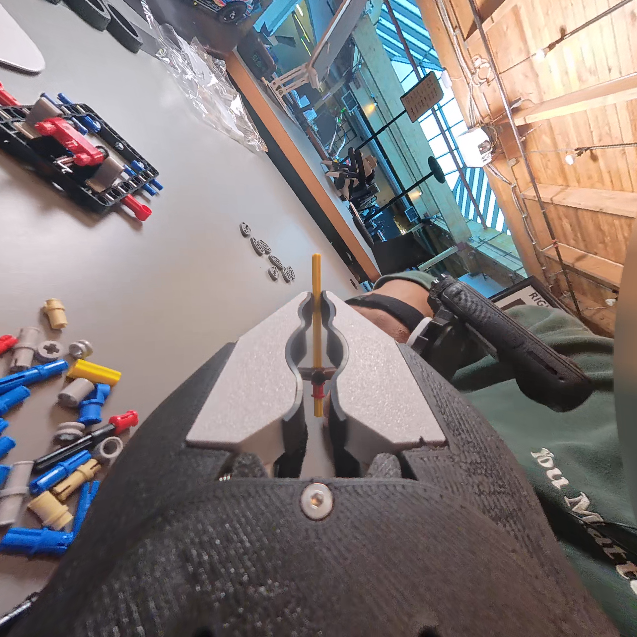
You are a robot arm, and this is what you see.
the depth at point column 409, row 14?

~444.1 cm

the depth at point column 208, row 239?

~24.2 cm

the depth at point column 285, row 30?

~378.8 cm

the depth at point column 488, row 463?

~6.0 cm

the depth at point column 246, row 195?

~38.1 cm

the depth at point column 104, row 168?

~15.2 cm

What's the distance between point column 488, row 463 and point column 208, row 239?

~25.1 cm

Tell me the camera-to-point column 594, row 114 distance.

~305.3 cm

